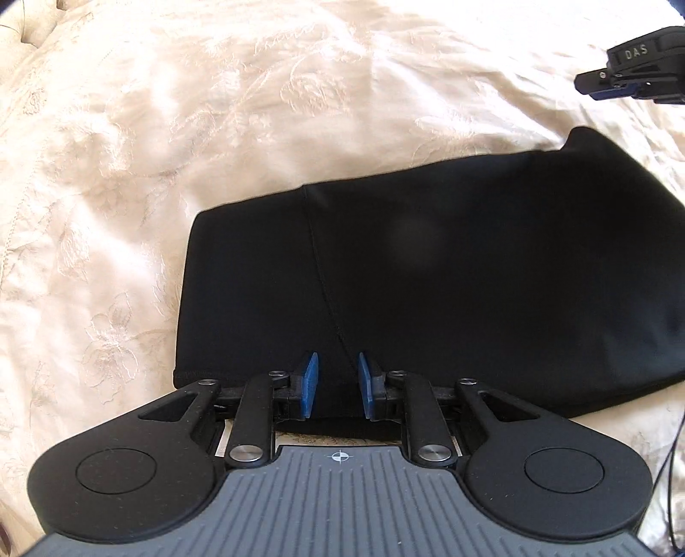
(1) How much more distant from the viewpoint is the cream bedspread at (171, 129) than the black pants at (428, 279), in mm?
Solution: 57 mm
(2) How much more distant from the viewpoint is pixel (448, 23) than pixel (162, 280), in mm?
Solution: 41 mm
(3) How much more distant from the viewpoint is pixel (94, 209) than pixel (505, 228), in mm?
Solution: 41 mm
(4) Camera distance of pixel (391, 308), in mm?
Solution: 171 mm
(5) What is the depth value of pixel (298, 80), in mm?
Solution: 237 mm
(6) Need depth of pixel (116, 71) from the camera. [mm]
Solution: 249 mm
